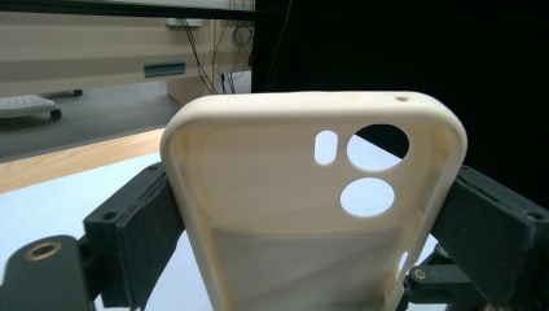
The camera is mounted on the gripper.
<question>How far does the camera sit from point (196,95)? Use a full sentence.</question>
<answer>Relative to the camera, point (196,95) sits at a depth of 1763 mm.</answer>
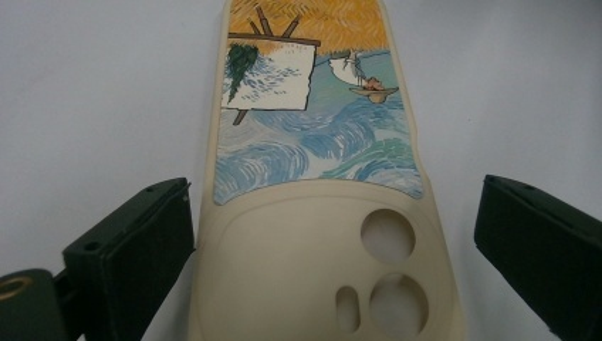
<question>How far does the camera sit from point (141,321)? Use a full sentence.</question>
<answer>Relative to the camera, point (141,321) sits at a depth of 66 mm.</answer>
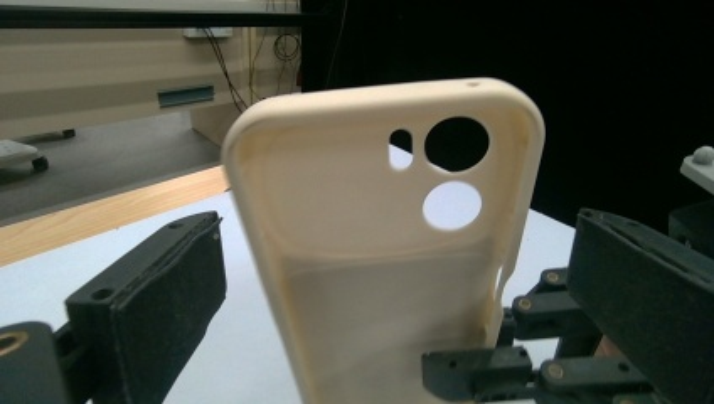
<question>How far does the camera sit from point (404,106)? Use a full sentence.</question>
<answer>Relative to the camera, point (404,106) sits at a depth of 95 mm.</answer>
